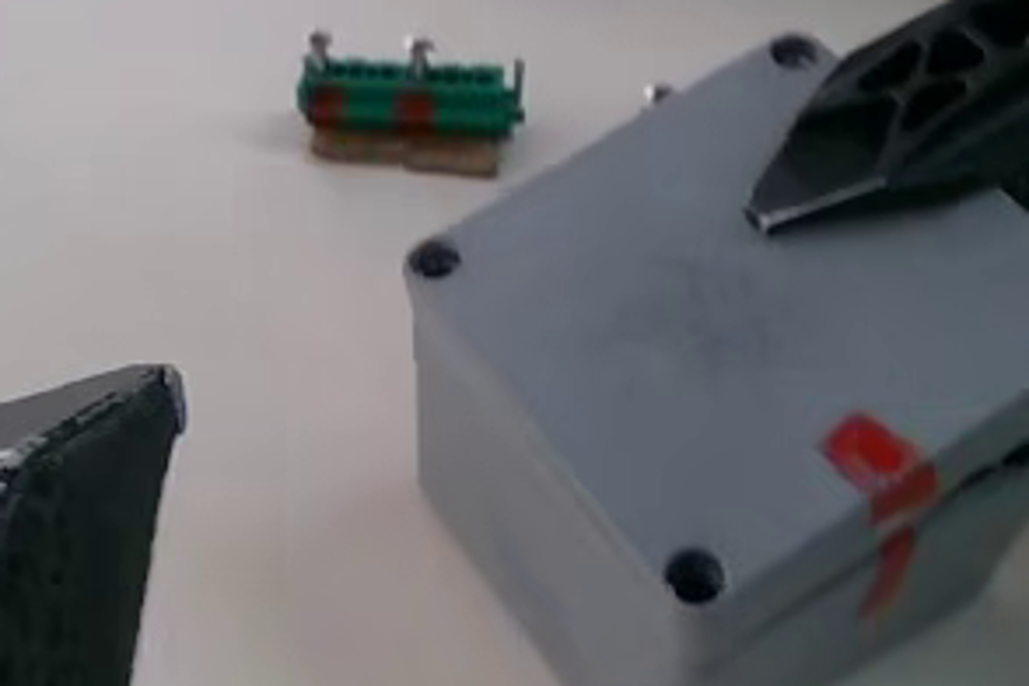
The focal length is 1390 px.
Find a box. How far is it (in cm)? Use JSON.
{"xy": [740, 463], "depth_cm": 17.5}
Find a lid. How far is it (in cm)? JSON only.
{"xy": [740, 309], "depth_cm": 18.8}
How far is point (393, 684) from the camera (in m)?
0.220
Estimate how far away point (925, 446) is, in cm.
17.4
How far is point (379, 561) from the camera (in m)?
0.235
